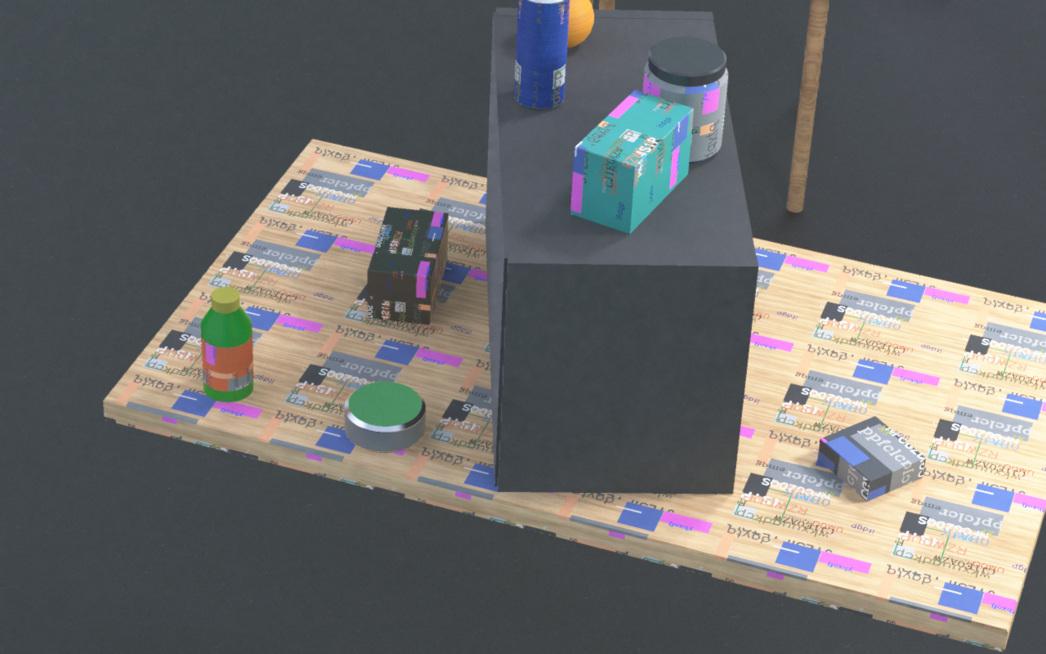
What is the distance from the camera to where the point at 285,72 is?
15.519 ft

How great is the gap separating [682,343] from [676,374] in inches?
1.52

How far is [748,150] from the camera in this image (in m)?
4.576

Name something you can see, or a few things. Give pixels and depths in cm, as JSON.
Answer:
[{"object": "box", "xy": [408, 266], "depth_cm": 288.2}, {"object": "can", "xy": [385, 417], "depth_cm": 271.3}]

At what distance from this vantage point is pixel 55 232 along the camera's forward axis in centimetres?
428.8

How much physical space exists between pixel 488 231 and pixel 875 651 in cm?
95.7

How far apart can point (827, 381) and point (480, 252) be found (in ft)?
1.458

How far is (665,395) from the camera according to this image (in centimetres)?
261.0

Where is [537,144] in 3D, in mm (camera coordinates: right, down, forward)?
(15, -188, 2685)

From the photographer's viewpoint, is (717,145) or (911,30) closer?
(717,145)

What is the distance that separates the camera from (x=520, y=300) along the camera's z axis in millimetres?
2536

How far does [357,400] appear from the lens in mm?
2735

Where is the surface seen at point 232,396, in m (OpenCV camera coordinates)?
(-0.309, 0.074, 2.776)

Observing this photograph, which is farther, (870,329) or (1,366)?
(1,366)

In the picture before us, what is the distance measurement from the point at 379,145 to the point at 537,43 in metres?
1.876

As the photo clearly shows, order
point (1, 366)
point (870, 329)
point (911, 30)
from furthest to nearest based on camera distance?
point (911, 30), point (1, 366), point (870, 329)

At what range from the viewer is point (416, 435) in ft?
8.935

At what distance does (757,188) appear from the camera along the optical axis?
14.696ft
